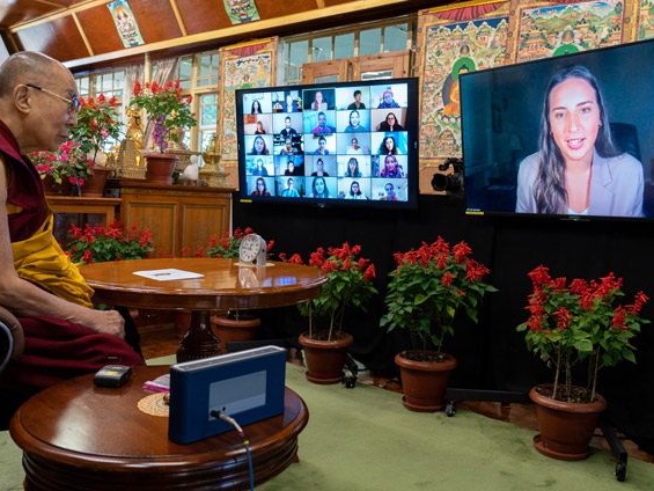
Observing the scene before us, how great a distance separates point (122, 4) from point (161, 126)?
3.08 m

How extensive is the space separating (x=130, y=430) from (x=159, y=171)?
3.52 metres

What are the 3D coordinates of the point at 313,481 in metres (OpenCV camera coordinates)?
(-0.05, 0.87, 2.33)

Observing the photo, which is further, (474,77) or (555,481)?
(474,77)

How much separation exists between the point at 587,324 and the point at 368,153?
5.86 ft

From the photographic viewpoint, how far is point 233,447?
105 centimetres

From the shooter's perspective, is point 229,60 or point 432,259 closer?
point 432,259

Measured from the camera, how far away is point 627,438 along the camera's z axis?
117 inches

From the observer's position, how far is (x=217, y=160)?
16.5 feet

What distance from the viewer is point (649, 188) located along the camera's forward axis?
277 cm

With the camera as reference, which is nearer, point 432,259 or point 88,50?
point 432,259

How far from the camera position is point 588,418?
2.68 m

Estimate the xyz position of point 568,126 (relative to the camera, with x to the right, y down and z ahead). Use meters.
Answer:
(1.14, -0.56, 3.03)

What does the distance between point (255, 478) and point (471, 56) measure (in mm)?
4118

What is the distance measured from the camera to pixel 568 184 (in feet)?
10.0

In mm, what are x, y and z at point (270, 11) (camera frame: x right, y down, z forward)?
(-520, -2139, 5724)

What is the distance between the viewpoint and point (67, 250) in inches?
159

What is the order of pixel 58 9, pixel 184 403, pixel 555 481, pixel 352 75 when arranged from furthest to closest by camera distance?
pixel 58 9, pixel 352 75, pixel 555 481, pixel 184 403

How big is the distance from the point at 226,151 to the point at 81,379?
5.06m

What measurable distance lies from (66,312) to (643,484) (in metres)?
2.23

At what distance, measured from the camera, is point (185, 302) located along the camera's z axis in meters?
1.93

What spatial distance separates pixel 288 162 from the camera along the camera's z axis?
4.34 metres

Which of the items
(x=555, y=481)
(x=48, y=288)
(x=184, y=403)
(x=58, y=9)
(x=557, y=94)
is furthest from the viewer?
(x=58, y=9)
